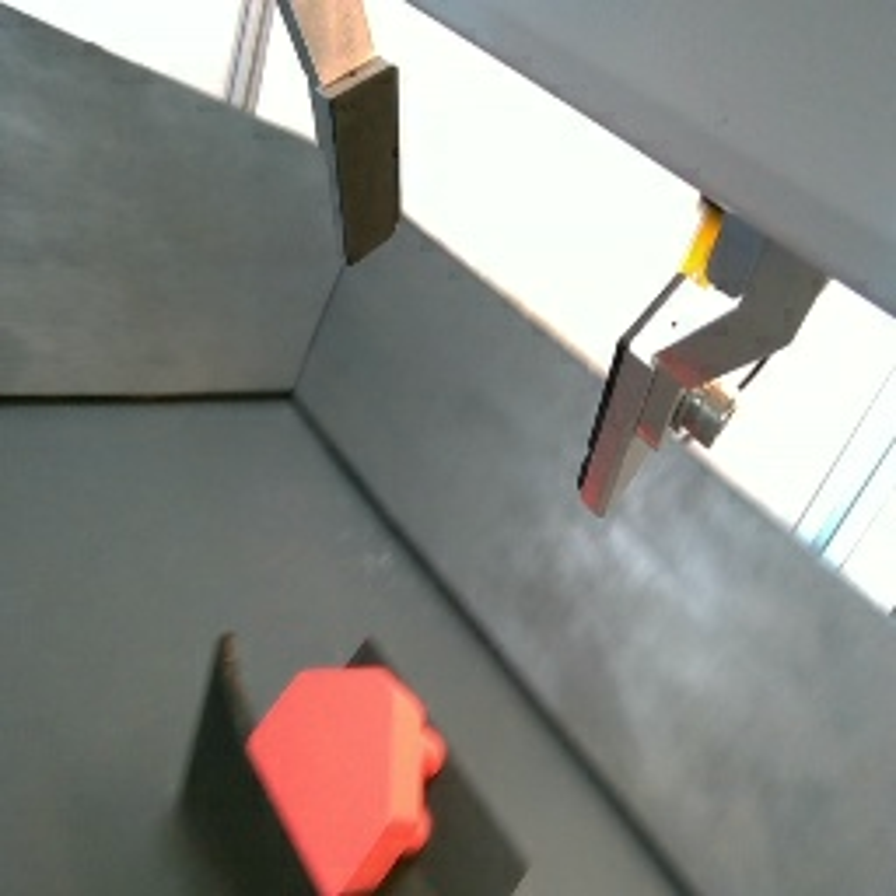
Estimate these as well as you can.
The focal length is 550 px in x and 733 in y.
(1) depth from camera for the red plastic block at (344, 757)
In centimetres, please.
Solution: 18.7 centimeters
